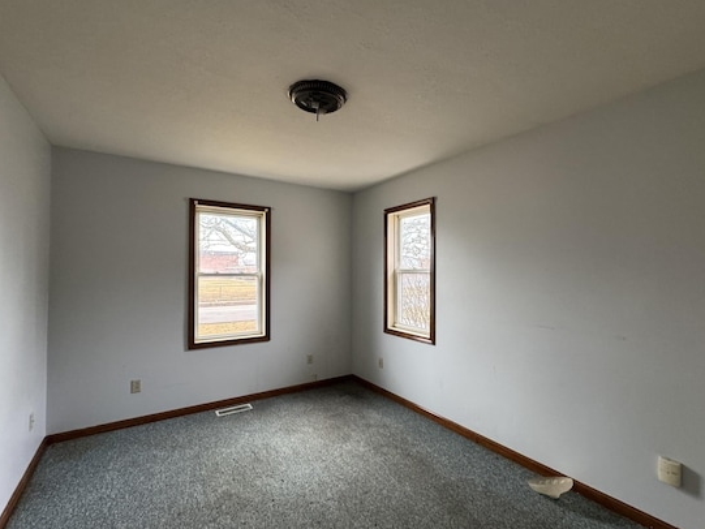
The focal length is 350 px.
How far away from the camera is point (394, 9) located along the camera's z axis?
1.42 m

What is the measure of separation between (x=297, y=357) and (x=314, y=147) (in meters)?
2.39

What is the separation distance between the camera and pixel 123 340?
320 cm

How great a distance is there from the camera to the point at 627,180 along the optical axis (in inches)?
79.2

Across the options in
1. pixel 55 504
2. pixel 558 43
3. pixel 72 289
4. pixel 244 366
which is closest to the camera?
pixel 558 43

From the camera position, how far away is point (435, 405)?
3.26 metres

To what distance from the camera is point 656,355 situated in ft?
6.16

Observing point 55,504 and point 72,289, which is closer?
point 55,504

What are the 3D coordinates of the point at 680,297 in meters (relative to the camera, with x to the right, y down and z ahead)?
(1.74, 0.18, 1.80)

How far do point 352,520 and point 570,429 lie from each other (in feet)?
4.90

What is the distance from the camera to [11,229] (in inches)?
82.3

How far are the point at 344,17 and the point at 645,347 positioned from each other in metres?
2.29

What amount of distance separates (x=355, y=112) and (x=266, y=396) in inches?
120

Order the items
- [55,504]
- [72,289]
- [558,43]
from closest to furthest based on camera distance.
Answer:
[558,43]
[55,504]
[72,289]

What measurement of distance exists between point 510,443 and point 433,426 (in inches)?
28.4

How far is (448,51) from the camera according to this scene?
1.66 meters

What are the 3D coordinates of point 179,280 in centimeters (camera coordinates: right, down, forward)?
(-168, 16, 346)

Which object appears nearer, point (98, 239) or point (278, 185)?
point (98, 239)

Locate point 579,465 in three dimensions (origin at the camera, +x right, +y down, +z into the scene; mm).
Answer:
(1455, 1291, 2191)

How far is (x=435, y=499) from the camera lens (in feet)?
6.98

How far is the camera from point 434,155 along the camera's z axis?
10.2 ft

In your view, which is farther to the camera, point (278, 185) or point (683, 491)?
point (278, 185)

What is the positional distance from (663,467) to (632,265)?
1.09 metres
